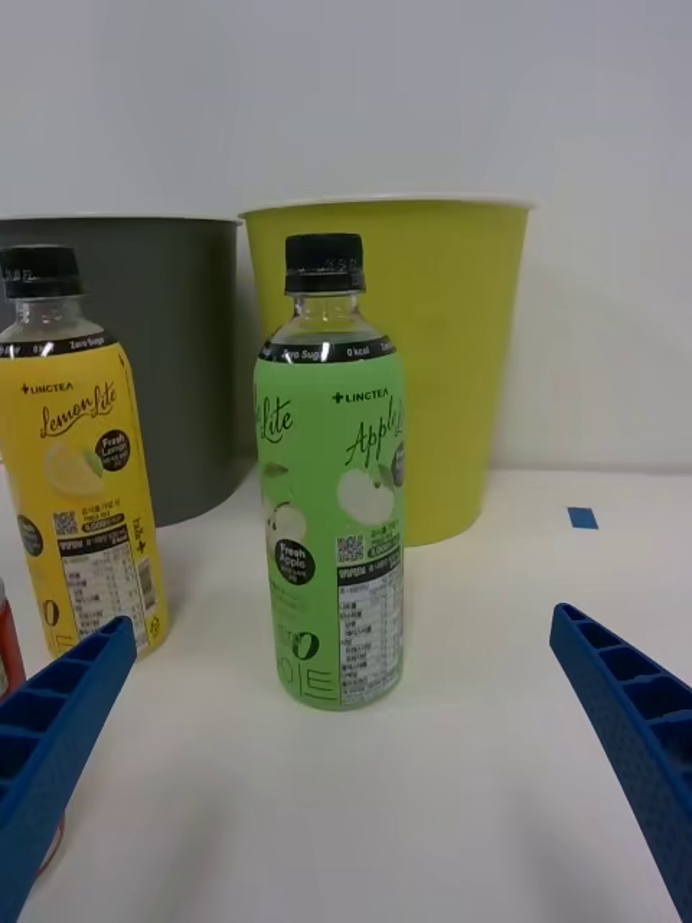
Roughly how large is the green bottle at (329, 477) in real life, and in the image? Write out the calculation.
Real span ≈ 20.5 cm
Edges: (329, 234), (329, 708)
Apparent span = 708 - 234 = 474 px
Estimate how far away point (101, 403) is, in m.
0.251
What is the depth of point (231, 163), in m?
0.480
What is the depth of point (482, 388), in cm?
38.3
